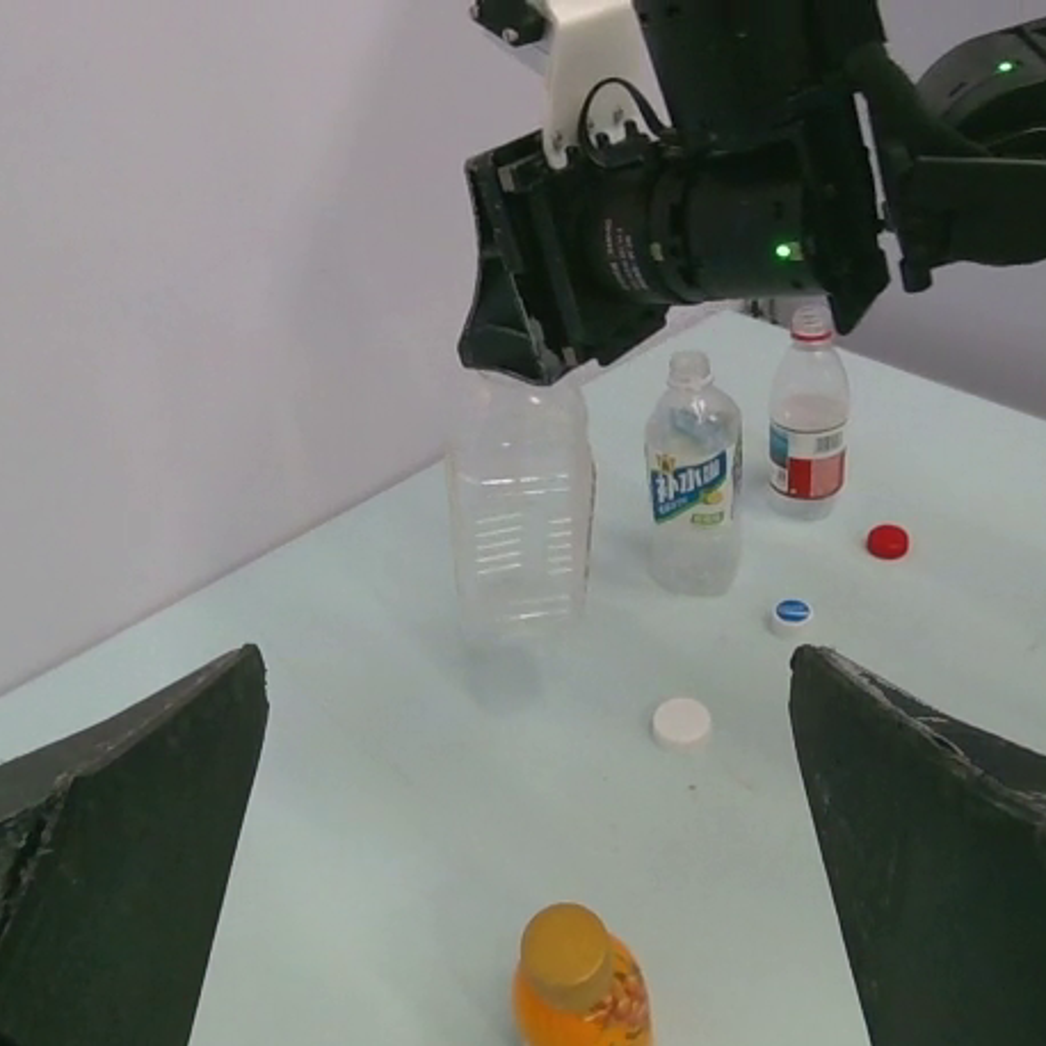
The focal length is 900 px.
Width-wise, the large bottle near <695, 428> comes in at 6.5 cm.
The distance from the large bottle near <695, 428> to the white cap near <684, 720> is 20.3 cm.
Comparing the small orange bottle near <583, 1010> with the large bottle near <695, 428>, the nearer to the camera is the small orange bottle.
